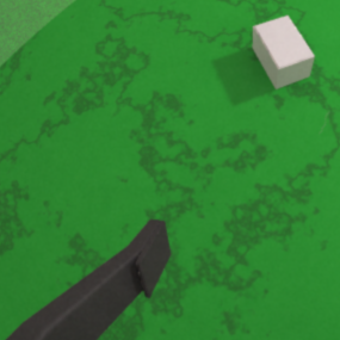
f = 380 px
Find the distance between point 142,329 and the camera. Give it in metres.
It's 0.181 m away.
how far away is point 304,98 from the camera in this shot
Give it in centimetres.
About 20.5 cm.
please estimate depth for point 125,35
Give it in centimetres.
That's 24.4 cm.
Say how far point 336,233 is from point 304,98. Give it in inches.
It's about 3.1 in.
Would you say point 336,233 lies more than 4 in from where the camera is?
yes
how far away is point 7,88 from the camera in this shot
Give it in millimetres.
Roughly 248 mm from the viewpoint.
